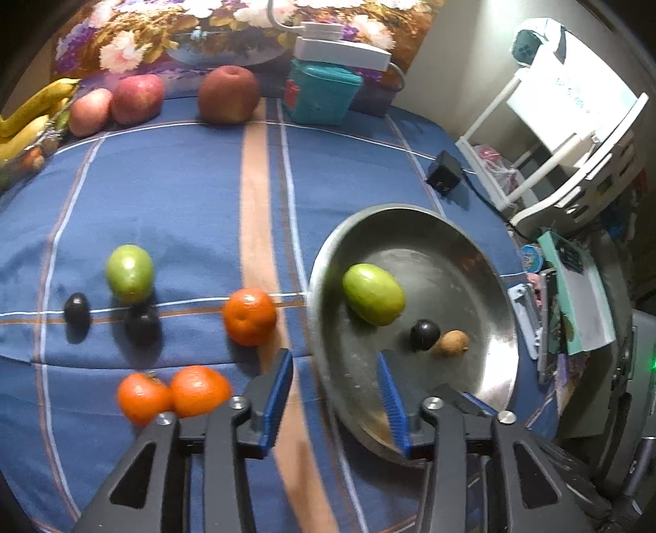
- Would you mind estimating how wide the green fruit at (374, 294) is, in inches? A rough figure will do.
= 2
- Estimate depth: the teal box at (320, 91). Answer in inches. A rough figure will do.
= 9
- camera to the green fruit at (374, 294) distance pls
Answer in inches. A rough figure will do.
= 7
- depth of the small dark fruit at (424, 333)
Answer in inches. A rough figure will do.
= 7
